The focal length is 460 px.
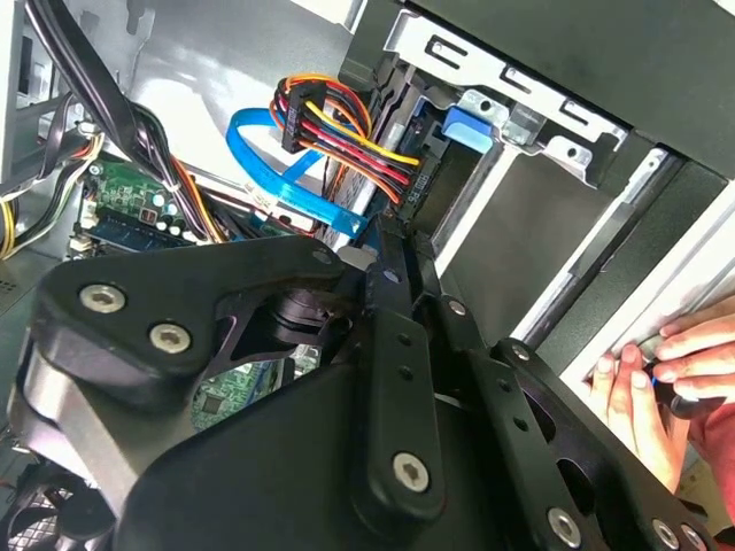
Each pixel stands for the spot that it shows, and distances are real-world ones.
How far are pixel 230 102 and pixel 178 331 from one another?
25.8cm

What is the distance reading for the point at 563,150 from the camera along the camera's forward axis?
157 millimetres

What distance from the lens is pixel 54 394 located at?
0.227 ft

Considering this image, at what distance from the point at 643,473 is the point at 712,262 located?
0.365 meters

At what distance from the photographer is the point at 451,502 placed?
0.242 ft

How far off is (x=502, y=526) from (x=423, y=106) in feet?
0.437

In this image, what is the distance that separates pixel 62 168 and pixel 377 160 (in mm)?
251

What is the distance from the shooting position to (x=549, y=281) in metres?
0.175

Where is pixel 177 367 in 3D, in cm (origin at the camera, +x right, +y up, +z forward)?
(-2.8, -1.4, 6.7)

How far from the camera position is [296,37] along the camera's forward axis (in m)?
0.277

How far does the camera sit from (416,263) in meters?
0.148

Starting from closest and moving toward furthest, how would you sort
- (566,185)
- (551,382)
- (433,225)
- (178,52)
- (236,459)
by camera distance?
(236,459), (551,382), (433,225), (566,185), (178,52)

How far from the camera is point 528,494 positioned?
7.0 centimetres

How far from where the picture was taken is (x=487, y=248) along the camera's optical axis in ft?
0.911

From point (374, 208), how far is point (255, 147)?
0.539 ft

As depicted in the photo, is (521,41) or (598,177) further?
(598,177)

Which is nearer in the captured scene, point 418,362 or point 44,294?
point 44,294

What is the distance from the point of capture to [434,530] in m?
0.068

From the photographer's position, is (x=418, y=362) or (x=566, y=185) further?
(x=566, y=185)

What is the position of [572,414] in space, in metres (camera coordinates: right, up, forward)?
(0.048, -0.033, 0.105)

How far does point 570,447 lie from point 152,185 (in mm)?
293

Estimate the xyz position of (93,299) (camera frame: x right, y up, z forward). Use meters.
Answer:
(-0.042, -0.004, 0.070)

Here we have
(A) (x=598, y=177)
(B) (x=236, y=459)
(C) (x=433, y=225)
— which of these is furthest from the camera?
(C) (x=433, y=225)
